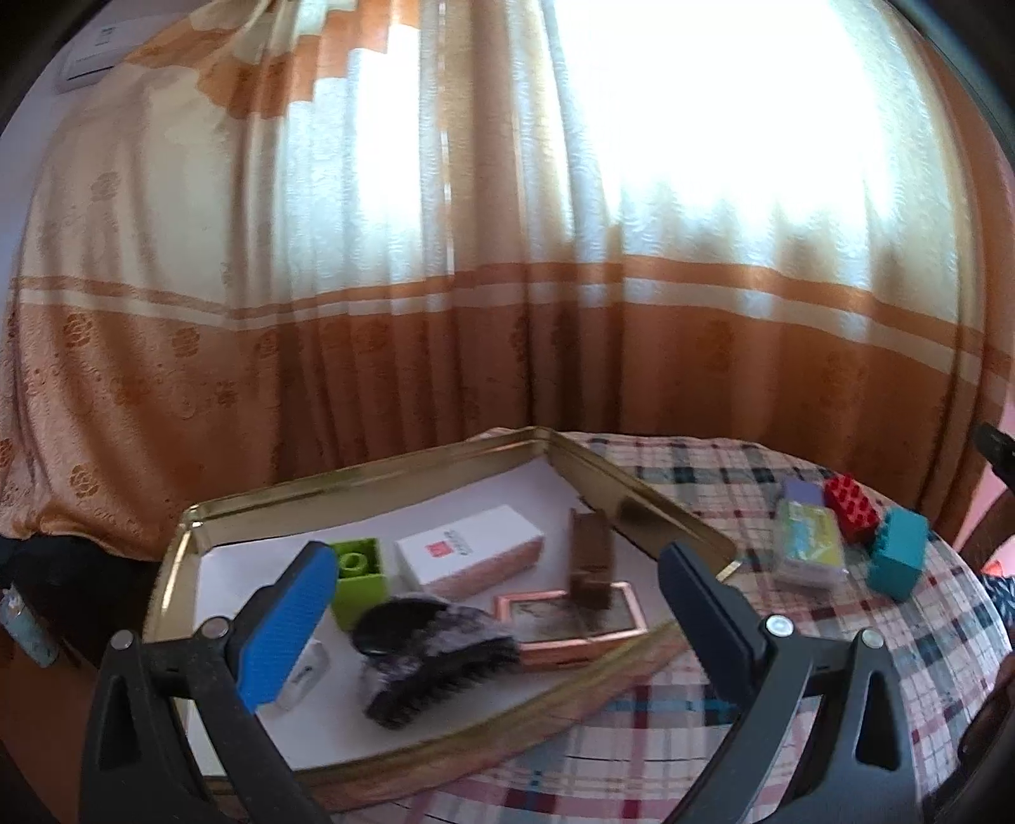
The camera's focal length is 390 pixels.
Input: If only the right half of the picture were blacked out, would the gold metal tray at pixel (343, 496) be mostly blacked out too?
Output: no
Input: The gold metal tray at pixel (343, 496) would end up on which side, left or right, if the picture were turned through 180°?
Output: right
